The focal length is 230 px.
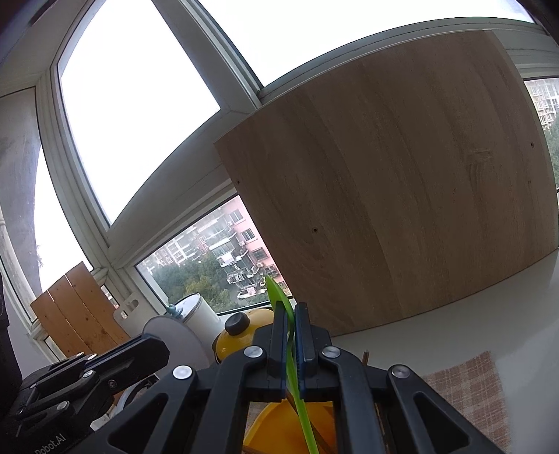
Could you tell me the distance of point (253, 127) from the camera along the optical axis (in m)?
0.325

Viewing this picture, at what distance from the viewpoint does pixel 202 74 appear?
1.112 feet

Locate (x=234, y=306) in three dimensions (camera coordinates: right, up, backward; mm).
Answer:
(-139, -239, -646)

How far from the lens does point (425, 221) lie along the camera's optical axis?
277mm

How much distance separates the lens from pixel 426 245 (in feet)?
0.934

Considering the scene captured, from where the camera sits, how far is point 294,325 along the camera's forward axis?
105mm

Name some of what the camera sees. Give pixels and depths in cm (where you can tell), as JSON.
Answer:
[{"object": "holder", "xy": [281, 430], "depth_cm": 15.3}, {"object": "green spoon", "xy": [276, 295], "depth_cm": 11.8}, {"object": "white spoon", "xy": [174, 338]}]

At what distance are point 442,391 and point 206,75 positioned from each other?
618mm

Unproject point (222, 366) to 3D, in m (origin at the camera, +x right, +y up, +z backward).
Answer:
(-0.021, -0.048, -0.066)

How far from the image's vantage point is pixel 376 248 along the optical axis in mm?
314

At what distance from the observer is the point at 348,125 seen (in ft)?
0.915

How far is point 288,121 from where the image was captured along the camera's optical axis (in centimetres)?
30.5

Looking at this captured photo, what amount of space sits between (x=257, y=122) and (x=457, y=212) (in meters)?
0.326

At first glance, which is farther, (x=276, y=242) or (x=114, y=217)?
(x=114, y=217)

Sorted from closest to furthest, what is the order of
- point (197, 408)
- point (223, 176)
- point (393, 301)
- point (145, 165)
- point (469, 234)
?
point (197, 408) < point (469, 234) < point (393, 301) < point (223, 176) < point (145, 165)

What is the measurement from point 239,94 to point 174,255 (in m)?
0.500

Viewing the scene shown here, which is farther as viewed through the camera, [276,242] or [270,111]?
[276,242]

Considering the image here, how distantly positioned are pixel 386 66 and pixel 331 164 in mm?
174
